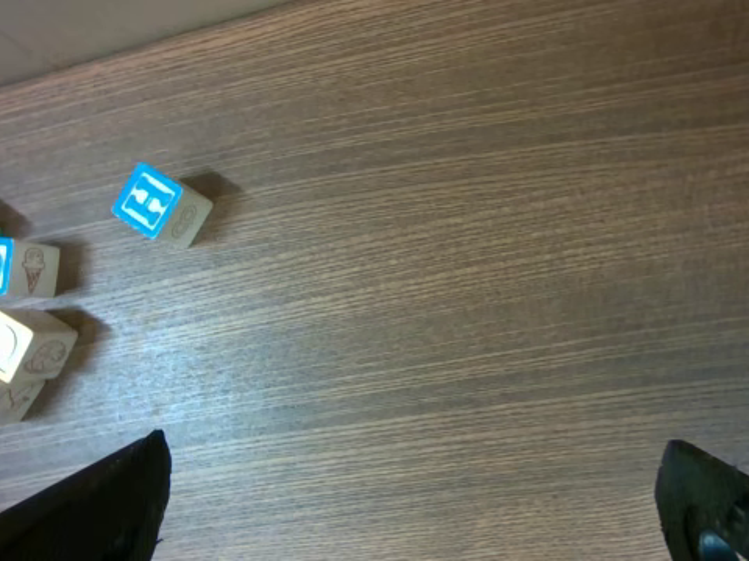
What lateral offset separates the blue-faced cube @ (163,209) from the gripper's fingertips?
left 4.9 in
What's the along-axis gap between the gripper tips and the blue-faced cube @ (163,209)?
about 6.7 in
